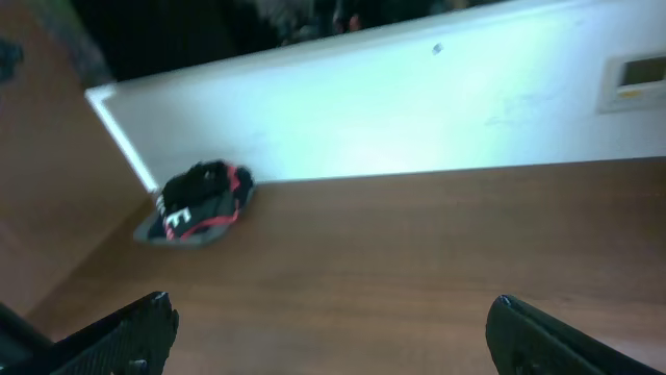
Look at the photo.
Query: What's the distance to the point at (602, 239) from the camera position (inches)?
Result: About 25.4 in from the camera.
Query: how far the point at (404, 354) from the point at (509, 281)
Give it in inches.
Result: It's about 9.4 in.
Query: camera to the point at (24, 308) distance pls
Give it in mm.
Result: Depth: 860 mm.
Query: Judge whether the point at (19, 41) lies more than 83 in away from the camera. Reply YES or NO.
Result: NO
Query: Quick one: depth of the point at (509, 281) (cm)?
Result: 61.7 cm, roughly.
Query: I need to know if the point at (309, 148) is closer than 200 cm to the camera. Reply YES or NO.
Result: YES
